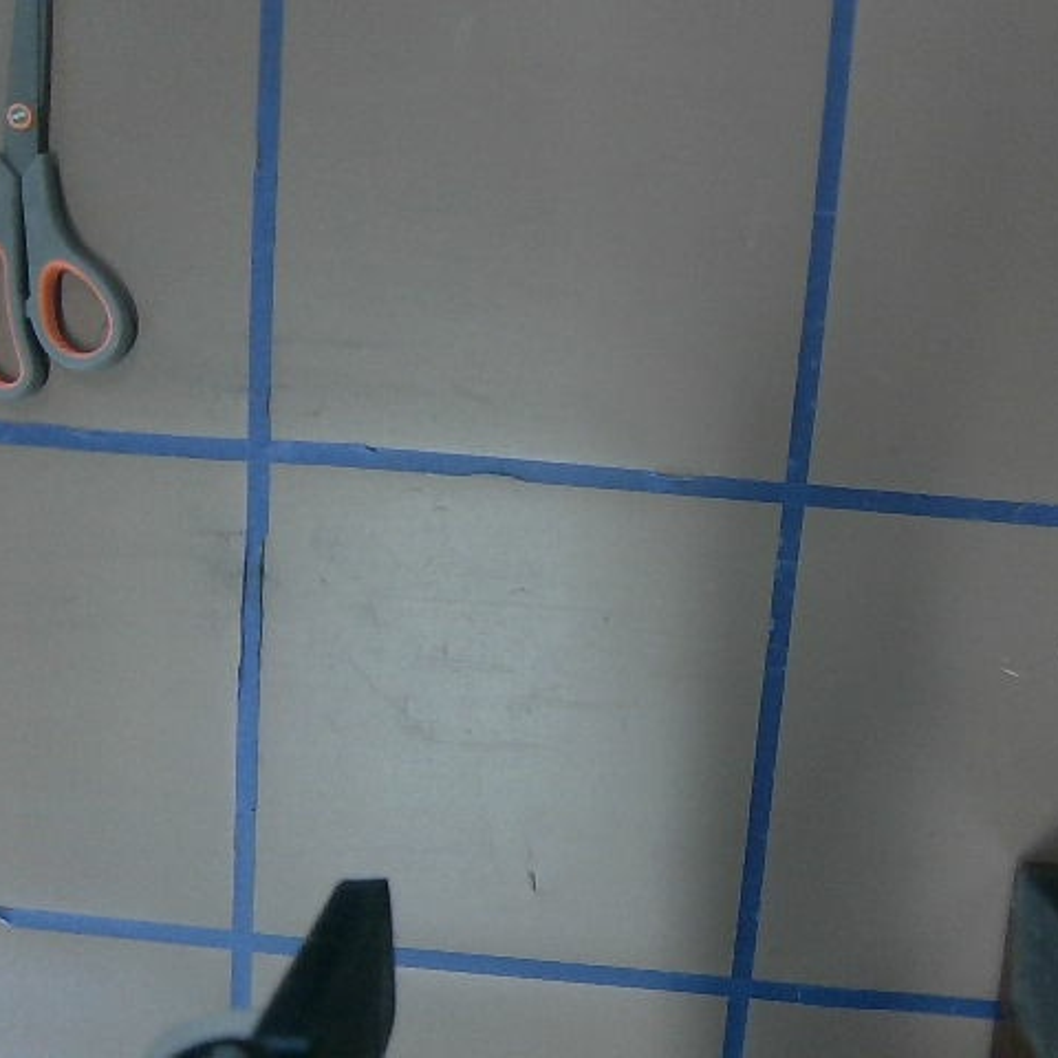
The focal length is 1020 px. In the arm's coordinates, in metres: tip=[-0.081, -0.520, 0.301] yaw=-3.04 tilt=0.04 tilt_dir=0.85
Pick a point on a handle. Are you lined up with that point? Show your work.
Handle: pixel (56, 252)
Where the gripper would land: (668, 567)
Error right in the image ≈ -0.267 m
Error up in the image ≈ 0.143 m
Image right, in the arm's axes = (cos(yaw), sin(yaw)) = (cos(-3.04), sin(-3.04)) = (-0.995, -0.101)
Image up, in the arm's axes = (-sin(yaw), cos(yaw)) = (0.101, -0.995)
Move = error right * image right + error up * image up = -0.267 * (-0.995, -0.101) + 0.143 * (0.101, -0.995) = (0.280, -0.115) m
Goal = tip + move = (-0.081, -0.520) + (0.280, -0.115) = (0.199, -0.635) m
Length of the move = sqrt(0.280^2 + (-0.115)^2) = 0.303 m
Lined up (within 0.02 m)? 0.303 >= 0.02, so no
